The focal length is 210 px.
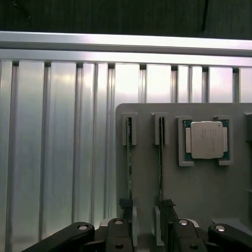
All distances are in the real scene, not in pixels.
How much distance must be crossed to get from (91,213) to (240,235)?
20.1cm

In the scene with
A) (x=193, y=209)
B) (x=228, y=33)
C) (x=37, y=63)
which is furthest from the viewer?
(x=228, y=33)

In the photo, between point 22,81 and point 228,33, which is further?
point 228,33

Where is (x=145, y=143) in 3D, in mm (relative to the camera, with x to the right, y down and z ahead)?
(23, 21, 247)

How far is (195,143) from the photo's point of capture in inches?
9.19

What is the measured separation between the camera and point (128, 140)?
224 millimetres

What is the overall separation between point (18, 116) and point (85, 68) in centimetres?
10.2

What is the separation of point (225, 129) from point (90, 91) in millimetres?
169

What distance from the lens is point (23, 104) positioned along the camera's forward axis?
0.26 meters

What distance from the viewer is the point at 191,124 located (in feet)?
0.77

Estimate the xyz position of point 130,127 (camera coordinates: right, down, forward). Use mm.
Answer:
(6, 2, 229)

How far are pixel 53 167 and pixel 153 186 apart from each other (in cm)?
12.4

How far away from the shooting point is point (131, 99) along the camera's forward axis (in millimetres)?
257

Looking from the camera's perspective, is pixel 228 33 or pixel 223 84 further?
pixel 228 33

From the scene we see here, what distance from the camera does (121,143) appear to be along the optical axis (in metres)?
0.25

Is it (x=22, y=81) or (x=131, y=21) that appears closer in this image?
(x=22, y=81)

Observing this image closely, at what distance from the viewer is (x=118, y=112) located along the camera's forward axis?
0.25 m

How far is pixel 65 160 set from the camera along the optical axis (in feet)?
0.84

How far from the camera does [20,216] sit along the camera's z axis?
25.4 cm

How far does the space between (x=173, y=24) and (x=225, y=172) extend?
1.08 m

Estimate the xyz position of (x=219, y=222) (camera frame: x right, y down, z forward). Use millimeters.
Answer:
(113, 116, 241)

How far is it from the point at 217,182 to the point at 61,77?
9.08 inches

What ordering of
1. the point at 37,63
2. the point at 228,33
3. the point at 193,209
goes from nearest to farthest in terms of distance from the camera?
the point at 193,209 < the point at 37,63 < the point at 228,33
